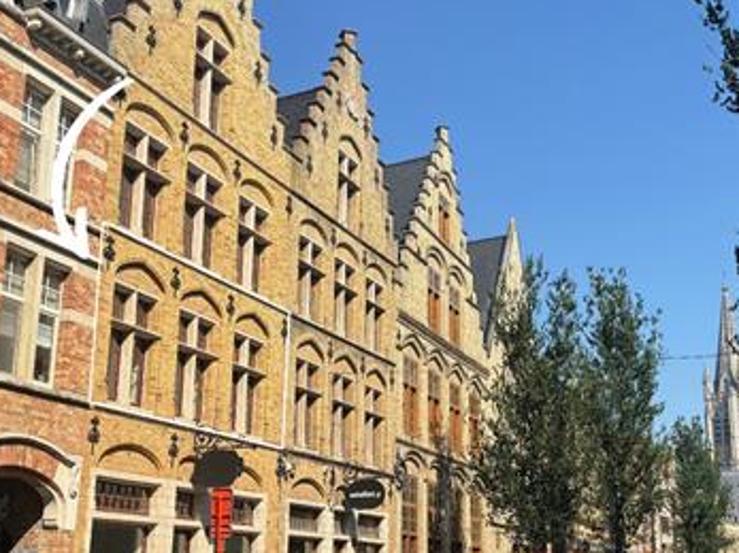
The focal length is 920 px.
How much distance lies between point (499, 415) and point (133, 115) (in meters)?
20.4

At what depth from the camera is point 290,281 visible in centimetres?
2571

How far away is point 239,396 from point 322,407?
13.8 ft

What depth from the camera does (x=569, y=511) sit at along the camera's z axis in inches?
1307

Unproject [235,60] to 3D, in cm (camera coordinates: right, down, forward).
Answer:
(-346, -557, 2452)

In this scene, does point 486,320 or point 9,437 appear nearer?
point 9,437

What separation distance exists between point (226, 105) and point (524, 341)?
16.4m

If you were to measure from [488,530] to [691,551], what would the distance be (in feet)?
138

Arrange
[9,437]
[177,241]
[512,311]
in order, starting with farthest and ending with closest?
[512,311] → [177,241] → [9,437]

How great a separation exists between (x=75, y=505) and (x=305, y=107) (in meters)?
16.0

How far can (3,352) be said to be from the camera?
16708 mm

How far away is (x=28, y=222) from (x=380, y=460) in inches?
630

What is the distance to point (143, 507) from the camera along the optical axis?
19.2m

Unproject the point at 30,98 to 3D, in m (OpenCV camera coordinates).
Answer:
(-6.53, -3.41, 18.40)

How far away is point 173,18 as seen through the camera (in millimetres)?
22285

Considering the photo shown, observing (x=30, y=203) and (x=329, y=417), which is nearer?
(x=30, y=203)

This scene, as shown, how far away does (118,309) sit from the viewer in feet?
64.2

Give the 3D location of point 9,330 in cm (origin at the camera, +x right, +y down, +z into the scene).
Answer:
(-649, 100, 1693)

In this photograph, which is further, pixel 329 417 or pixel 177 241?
pixel 329 417

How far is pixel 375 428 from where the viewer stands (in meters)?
30.4

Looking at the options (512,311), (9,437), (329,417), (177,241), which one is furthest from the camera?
(512,311)

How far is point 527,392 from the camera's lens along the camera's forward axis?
34.5m

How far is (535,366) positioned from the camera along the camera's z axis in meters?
34.6
